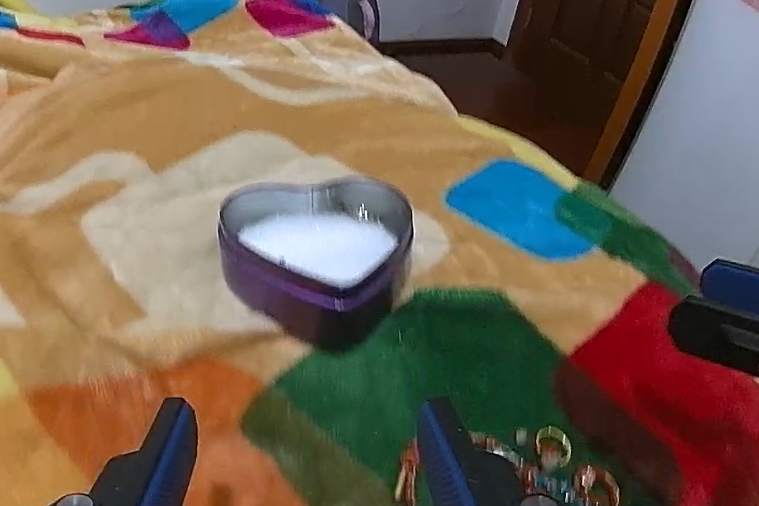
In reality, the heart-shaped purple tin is 3.5 inches wide.
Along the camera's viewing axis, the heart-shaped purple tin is 9.6 inches out.
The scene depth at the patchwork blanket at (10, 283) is 9.2 inches.
